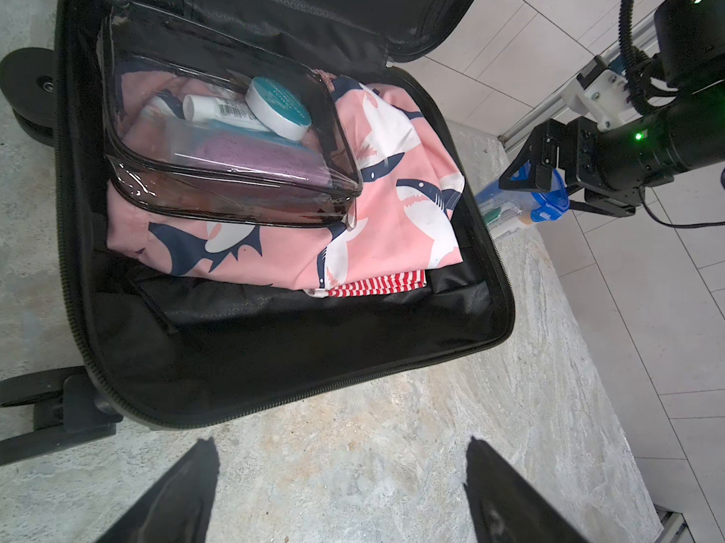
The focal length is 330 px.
Judged from the camera's view, is the sentence 'the luggage at (200, 352) is not on the gripper's right' false or true? Answer: true
With the gripper at the image centre, which of its sides is less likely to bump the luggage at (200, 352), left or right? Answer: right
